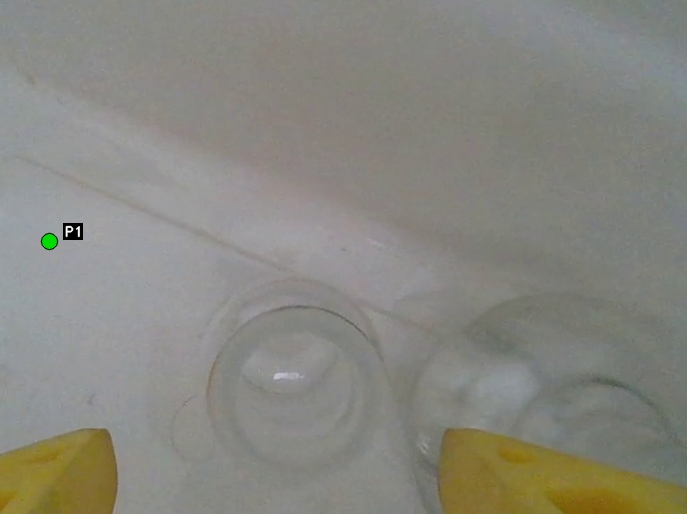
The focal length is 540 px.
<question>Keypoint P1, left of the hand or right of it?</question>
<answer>left</answer>
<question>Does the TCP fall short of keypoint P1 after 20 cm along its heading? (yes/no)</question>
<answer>no</answer>
